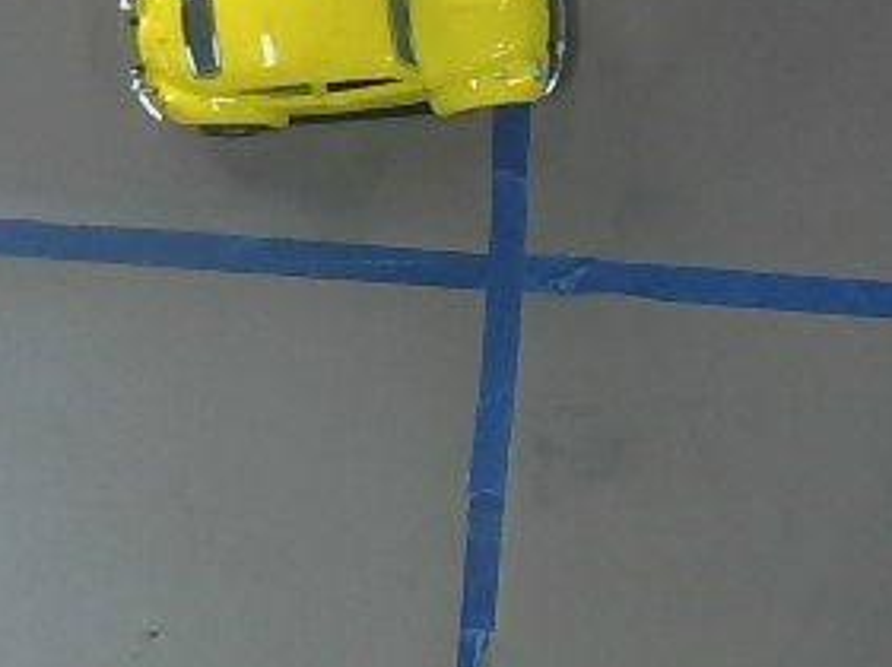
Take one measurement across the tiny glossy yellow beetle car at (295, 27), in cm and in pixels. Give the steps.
Physical size ≈ 11.4 cm
Edges: (125, 44), (562, 3)
Size in the image = √((562 - 125)² + (44 - 3)²) = 439 px
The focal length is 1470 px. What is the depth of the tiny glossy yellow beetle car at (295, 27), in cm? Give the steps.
Depth = focal length × physical size / size in the image = 1470 × 11.4 / 439 = 38.2 cm
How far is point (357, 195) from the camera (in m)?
0.40
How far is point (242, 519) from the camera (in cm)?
41.9
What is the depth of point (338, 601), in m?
0.42
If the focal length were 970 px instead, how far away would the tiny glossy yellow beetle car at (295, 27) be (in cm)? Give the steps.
Depth = focal length × physical size / size in the image = 970 × 11.4 / 439 = 25.2 cm
